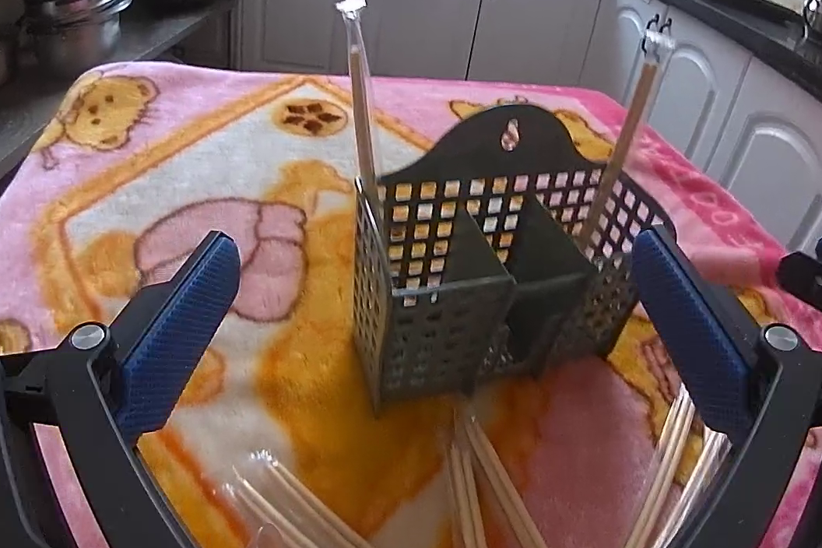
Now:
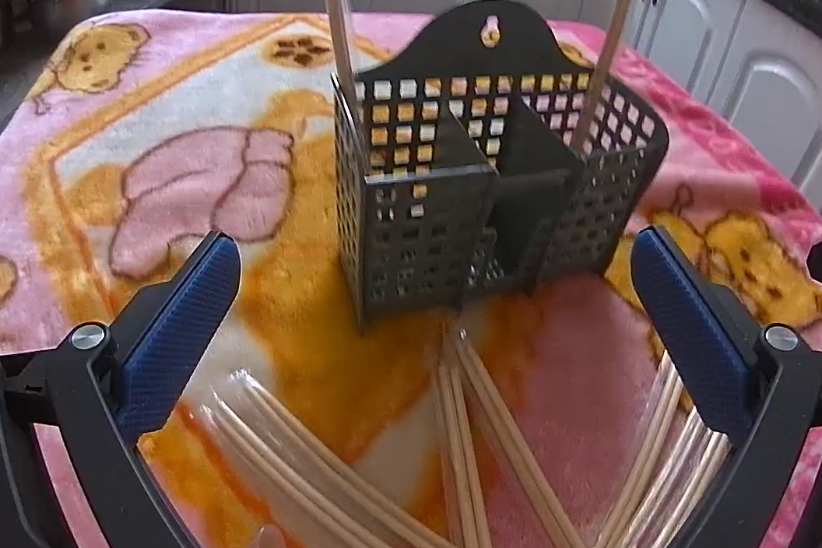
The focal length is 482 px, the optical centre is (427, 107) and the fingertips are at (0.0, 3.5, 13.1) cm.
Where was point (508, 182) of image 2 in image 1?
[525, 288]
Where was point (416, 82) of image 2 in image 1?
[436, 184]
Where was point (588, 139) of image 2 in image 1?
[597, 231]
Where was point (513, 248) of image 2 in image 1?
[524, 340]
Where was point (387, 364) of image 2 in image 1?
[402, 445]
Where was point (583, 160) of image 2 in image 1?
[596, 265]
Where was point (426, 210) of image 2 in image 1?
[446, 313]
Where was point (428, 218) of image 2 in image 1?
[447, 319]
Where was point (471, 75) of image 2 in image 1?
[489, 177]
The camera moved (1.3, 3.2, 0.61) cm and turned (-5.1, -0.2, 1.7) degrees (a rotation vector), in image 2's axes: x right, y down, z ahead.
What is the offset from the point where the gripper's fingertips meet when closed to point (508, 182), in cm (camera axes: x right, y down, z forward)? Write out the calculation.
Same point in image 1: (525, 288)
Lens distortion: too large to triangulate
Depth by eye: about 22.2 cm
Right of the camera = (x - centre x) * depth / focal length = (508 - 427) * 22.2 / 482 = 3.7 cm
Down from the camera = (y - centre y) * depth / focal length = (182 - 107) * 22.2 / 482 = 3.5 cm
Offset = (right, down, depth) - fingertips = (3.7, 3.5, 22.2) - (0.0, 3.5, 13.1) = (3.7, 0.0, 9.1) cm
Between the fingers? no
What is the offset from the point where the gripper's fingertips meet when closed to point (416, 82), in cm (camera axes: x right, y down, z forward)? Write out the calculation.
Same point in image 1: (436, 184)
Lens distortion: small
With the camera's turn undone = (436, 184) rotated by (5.1, 0.2, -1.7) degrees = (439, 140)
Disparity in y = 140 - 82 = 58 px
Pixels from centre = 140 - 107 = 33 px
Depth = (focal length * move down - pixels from centre * move ahead) / disparity = (482 * 3.2 - 33 * 0.61) / 58 = (1542.4 - 20.13) / 58 = 1522.27 / 58 = 26.2 cm
Right of the camera = (x - centre x) * depth / focal length = (416 - 427) * 26.2 / 482 = -0.6 cm
Down from the camera = (y - centre y) * depth / focal length = (82 - 107) * 26.2 / 482 = -1.4 cm
Offset = (right, down, depth) - fingertips = (-0.6, -1.4, 26.2) - (0.0, 3.5, 13.1) = (-0.6, -4.9, 13.1) cm
Between the fingers? no
